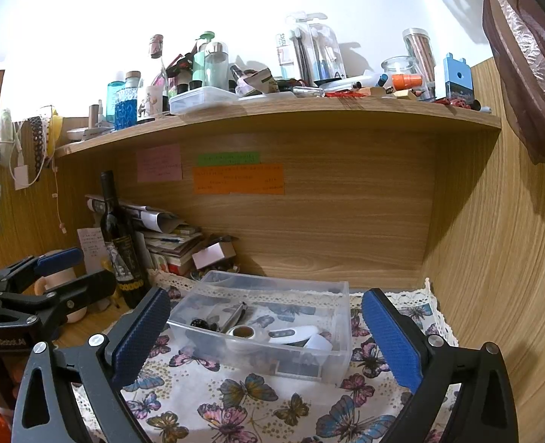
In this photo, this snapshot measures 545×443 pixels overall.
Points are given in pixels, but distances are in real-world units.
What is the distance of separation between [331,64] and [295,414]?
54.1 cm

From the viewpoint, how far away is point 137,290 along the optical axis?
16.11 inches

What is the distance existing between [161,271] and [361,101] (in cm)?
46.9

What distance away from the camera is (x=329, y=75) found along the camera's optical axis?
1.157 ft

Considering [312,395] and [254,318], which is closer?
[312,395]

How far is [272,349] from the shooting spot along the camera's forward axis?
0.253 metres

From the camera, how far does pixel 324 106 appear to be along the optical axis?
8.46 inches

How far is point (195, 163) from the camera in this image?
49.4 centimetres

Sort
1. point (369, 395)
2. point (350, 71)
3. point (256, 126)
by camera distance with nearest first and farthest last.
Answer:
1. point (369, 395)
2. point (256, 126)
3. point (350, 71)

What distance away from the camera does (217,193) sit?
505 millimetres

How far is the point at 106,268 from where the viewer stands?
42.2 cm

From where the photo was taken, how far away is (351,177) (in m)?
0.432

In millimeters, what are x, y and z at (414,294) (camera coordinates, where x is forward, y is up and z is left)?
(386, -142, -283)

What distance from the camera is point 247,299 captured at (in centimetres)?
45.4

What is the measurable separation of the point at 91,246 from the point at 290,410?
526mm

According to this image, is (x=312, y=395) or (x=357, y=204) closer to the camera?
(x=312, y=395)

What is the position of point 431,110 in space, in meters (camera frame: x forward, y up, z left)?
(0.187, 0.119, -0.170)

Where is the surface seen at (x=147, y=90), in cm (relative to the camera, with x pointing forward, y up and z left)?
(27.7, 19.9, 18.6)

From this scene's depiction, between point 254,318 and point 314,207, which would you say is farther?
point 314,207

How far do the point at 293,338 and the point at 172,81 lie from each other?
50.4cm

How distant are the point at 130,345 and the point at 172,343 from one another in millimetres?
324

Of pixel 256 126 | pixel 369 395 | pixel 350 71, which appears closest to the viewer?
pixel 369 395

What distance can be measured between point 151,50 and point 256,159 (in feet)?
0.981
